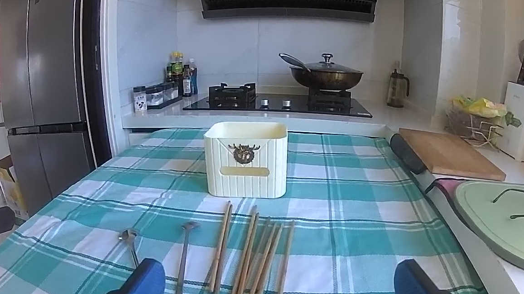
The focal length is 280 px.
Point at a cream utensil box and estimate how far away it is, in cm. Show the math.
Location: (246, 155)
Edge pixels: (205, 158), (286, 160)
Size in pixels = sqrt((286 - 205)^2 + (160 - 158)^2) = 81 px
Physical size: about 15.6 cm
Depth = focal length * physical size / size in pixels = 280 * 15.6 / 81 = 53.9 cm
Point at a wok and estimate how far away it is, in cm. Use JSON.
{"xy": [329, 76], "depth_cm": 102.4}
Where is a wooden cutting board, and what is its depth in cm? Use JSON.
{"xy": [445, 153], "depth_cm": 59.5}
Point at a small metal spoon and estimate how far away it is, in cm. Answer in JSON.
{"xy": [128, 235], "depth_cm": 41.5}
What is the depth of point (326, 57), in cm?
111.6
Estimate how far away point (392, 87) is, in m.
1.261
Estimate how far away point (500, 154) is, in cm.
68.6
